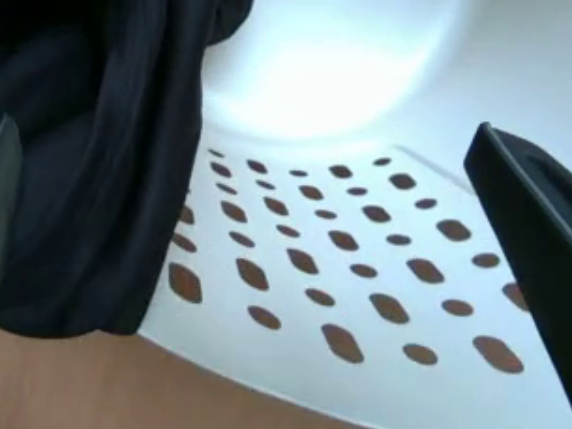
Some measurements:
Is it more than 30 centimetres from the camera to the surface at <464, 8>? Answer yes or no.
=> yes
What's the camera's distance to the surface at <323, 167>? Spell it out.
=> forty-two centimetres
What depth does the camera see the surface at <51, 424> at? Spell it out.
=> forty-nine centimetres
